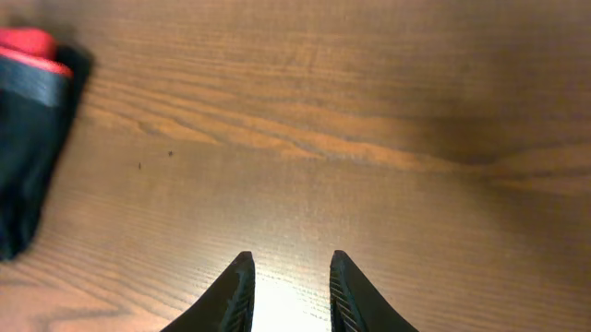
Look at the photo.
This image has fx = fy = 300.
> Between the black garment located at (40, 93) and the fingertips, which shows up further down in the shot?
The fingertips
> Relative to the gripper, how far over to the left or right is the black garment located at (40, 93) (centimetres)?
Left: 28.5 centimetres
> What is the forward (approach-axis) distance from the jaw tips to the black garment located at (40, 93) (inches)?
10.3 inches
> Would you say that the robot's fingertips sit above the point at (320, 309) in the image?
Yes
